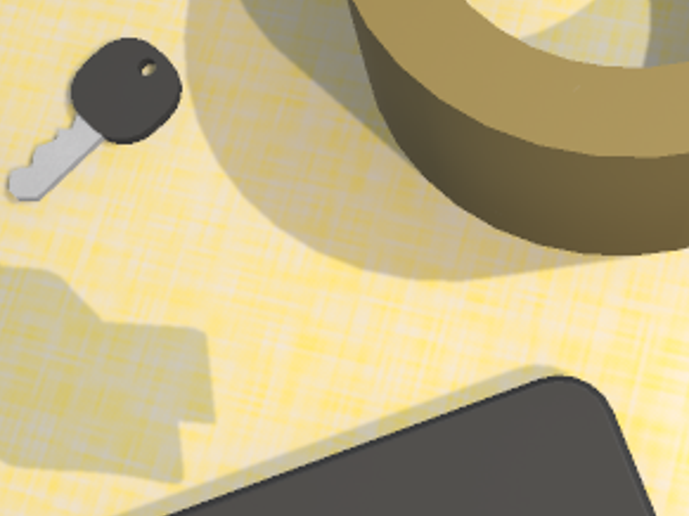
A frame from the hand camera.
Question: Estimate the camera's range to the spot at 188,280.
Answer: Approximately 262mm

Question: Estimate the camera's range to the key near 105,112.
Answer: Approximately 274mm

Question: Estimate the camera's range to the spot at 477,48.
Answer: Approximately 216mm

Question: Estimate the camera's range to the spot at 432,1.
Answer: Approximately 220mm

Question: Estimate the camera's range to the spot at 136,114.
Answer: Approximately 273mm

